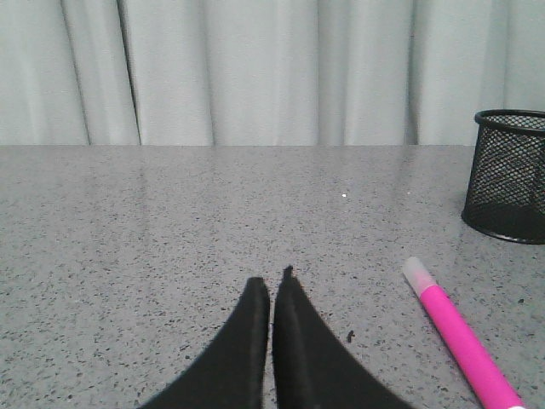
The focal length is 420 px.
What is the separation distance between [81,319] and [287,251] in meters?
0.152

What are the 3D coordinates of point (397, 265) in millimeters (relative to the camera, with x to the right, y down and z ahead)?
(93, 59, 317)

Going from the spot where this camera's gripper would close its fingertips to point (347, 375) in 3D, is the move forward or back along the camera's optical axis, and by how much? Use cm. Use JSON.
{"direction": "back", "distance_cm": 4.6}

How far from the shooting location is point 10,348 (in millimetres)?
233

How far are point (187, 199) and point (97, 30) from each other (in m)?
0.292

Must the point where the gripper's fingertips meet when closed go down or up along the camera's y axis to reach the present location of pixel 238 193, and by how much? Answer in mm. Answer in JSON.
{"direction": "up", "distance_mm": 26}

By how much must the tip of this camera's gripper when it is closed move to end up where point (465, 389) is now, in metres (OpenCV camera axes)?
(0.096, 0.067, 0.094)

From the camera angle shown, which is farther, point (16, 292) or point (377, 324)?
point (16, 292)

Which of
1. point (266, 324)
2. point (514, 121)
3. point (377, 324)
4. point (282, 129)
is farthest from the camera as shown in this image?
point (282, 129)

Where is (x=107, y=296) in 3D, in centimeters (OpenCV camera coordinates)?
(-10.8, 7.2, 27.7)

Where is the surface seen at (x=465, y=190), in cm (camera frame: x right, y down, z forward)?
(21.1, 0.3, 46.4)

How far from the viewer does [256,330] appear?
0.276 feet

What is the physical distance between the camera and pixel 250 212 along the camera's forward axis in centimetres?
40.2

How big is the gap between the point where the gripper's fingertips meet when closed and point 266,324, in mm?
29

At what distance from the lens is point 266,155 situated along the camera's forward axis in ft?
1.905

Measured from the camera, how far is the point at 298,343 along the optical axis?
0.080 meters

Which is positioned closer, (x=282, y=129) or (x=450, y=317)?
(x=450, y=317)

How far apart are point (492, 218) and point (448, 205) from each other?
0.064 meters

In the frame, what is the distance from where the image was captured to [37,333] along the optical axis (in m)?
0.245

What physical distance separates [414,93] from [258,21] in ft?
0.840

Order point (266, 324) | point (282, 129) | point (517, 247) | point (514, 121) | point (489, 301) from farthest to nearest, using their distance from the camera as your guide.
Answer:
1. point (282, 129)
2. point (514, 121)
3. point (517, 247)
4. point (489, 301)
5. point (266, 324)

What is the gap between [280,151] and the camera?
599 mm

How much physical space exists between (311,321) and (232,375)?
24 millimetres

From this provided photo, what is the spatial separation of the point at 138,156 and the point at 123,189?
12.4 centimetres

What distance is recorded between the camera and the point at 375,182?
48.4cm

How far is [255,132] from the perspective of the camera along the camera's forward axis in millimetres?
638

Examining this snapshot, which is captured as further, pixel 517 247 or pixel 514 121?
pixel 514 121
